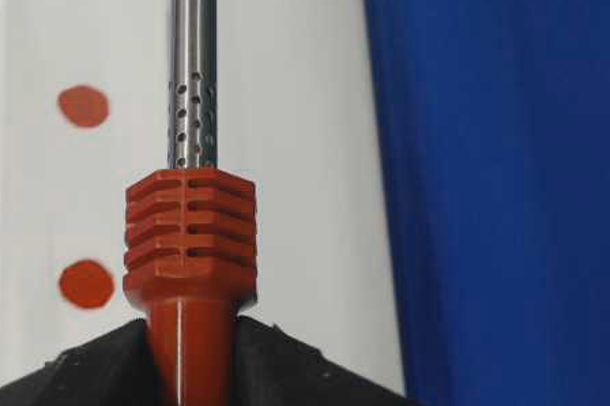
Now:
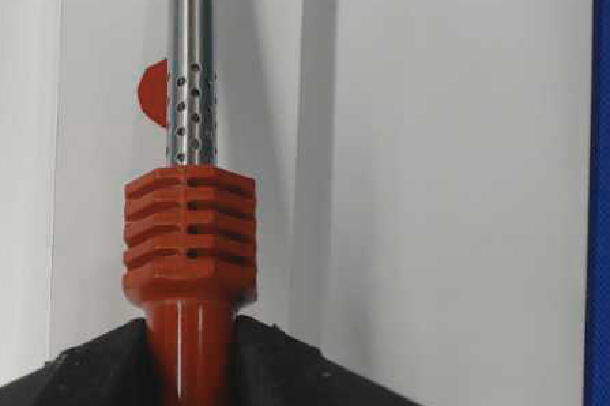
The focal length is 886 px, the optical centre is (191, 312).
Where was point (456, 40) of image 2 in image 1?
[303, 252]
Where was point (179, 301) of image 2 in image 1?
moved
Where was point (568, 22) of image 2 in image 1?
[382, 238]
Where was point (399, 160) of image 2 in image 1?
hidden
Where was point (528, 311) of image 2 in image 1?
out of view
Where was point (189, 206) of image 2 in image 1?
moved
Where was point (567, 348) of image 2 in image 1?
out of view
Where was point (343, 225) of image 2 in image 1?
hidden
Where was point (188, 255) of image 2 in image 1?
moved
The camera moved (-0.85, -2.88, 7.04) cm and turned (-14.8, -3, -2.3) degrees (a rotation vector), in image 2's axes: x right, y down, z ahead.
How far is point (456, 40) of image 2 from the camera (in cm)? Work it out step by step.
In image 1: (303, 252)
Lens distortion: small
Without the rotation = (303, 252) rotated by (14.8, 3, 2.3) degrees = (365, 17)
Parallax in x = 365 − 456 = -91 px
Pixels from centre = 365 − 191 = 174 px
Depth = (focal length × move right − pixels from centre × move ahead) / parallax = (886 × (-0.85) − 174 × 7.04) / (-91) = (-753.1 − 1224.96) / (-91) = -1978.06 / (-91) = 21.7 cm
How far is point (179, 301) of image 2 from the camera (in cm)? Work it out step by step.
In image 1: it moved, so can't triangulate
Depth ≈ 15.0 cm
